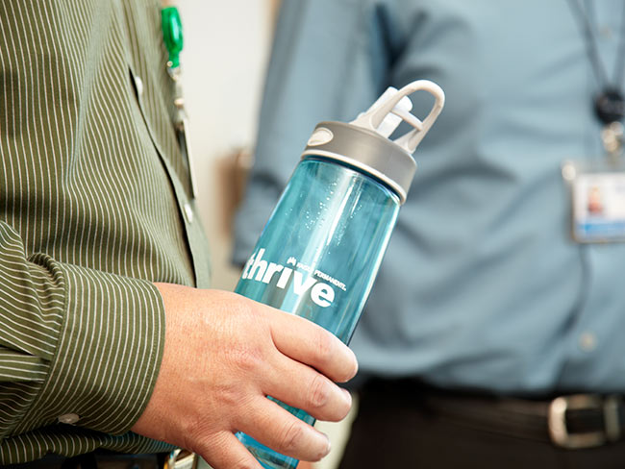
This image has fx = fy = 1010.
the bottle carry handle camera range: 65.3 centimeters.
distance from the shirt cuff @ <104, 352> to the bottle carry handle @ <403, 113>: 24.2 centimeters.
pixel <60, 15> camera distance: 62.8 centimeters.
the thrive logo observed depth: 62.1 centimeters.
distance from camera to the shirt cuff @ <104, 352>: 57.8 centimeters.
